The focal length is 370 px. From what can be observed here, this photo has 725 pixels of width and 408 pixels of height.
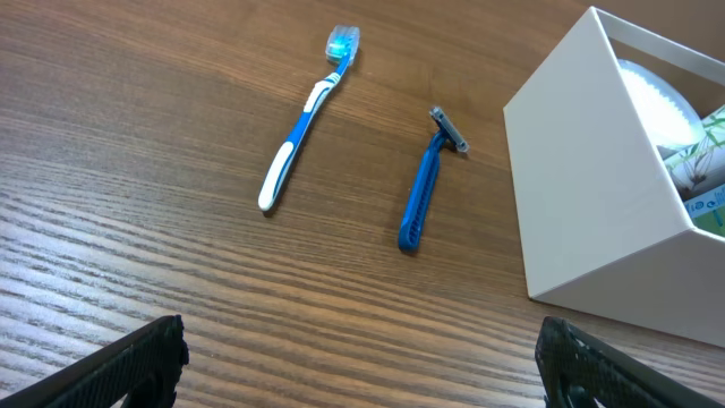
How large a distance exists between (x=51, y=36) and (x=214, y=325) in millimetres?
216

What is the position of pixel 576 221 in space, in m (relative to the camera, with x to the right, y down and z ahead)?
(0.125, 0.010, 0.214)

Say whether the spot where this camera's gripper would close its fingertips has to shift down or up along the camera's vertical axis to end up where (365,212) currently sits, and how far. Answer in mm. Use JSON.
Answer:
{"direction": "up", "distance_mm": 29}

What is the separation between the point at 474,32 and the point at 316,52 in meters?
0.199

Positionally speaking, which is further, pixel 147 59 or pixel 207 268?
pixel 147 59

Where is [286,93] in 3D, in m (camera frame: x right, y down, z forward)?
(-0.056, -0.081, 0.268)

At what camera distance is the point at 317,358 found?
7.22 inches

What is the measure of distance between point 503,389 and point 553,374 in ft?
0.446

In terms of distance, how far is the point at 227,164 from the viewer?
22.3 centimetres

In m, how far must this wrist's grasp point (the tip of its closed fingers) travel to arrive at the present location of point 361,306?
0.111

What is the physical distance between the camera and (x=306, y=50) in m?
0.300

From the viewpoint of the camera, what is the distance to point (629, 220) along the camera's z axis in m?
0.180

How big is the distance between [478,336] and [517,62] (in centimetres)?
30.7

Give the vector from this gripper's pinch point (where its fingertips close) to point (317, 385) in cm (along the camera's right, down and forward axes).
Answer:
(-2.1, 5.4, 8.2)

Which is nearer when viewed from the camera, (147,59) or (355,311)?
(355,311)

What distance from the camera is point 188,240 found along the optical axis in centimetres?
19.3

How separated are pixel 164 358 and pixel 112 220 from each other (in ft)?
0.435

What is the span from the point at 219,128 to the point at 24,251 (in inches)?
4.59

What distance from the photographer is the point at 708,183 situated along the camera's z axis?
0.289 meters

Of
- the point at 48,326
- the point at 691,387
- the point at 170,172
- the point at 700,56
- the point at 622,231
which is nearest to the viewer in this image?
the point at 48,326

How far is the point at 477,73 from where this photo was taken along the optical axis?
35.9 cm

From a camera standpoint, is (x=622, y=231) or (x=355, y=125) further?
(x=355, y=125)

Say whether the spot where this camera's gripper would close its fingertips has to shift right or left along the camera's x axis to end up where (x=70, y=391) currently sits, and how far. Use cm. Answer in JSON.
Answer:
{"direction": "left", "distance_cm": 4.7}

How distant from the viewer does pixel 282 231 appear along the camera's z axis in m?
0.212

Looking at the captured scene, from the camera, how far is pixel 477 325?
0.219 m

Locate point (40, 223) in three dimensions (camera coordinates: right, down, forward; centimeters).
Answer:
(-15.6, 0.9, 17.6)

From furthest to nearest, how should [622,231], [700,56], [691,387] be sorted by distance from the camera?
[700,56]
[691,387]
[622,231]
